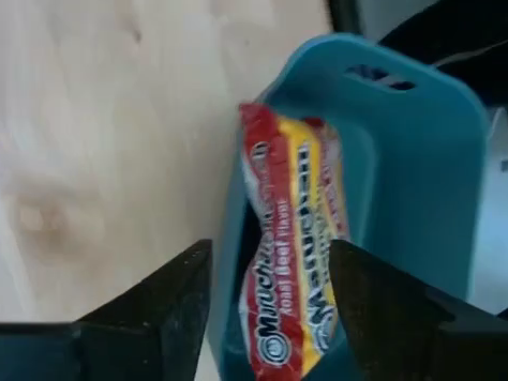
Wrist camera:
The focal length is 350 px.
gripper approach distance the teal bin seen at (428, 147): 5.4in
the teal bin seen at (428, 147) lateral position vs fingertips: Right: 4.7in
